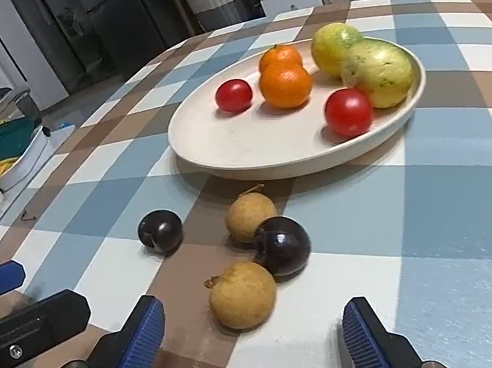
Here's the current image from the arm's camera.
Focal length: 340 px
Can you measure the cream plate @ (256,144) to the dark purple fruit @ (280,238)?
1) 4.6 inches
2) 2.4 inches
3) 1.2 inches
Answer: 1
Please tell me the depth of the cream plate as seen from the camera.
1) 3.0 inches
2) 10.0 inches
3) 5.5 inches
Answer: 2
Not the length, the width: how wide is the dark purple fruit @ (280,238)?
1) 0.5 inches
2) 1.0 inches
Answer: 2
How far does the camera sit from the dark purple fruit @ (280,238)?
1) 6.2 inches
2) 3.8 inches
Answer: 1
